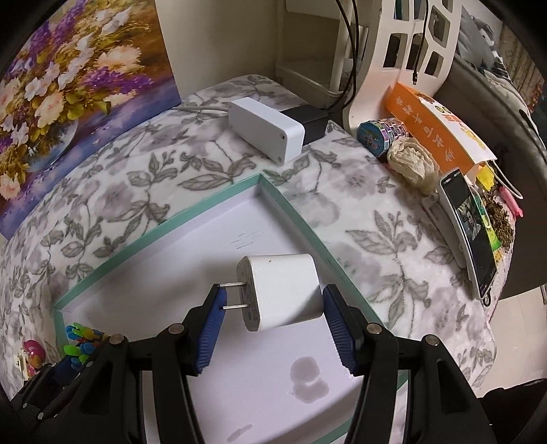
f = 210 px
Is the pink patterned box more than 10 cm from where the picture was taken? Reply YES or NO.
no pink patterned box in view
Quick one: the spot at pixel <264, 94> or the white box at pixel <267, 127>, which is farther out from the camera?
spot at pixel <264, 94>
Point to a white plug-in charger.
<284, 294>
Let me know the depth of the orange carton. [centimetres]
21.4
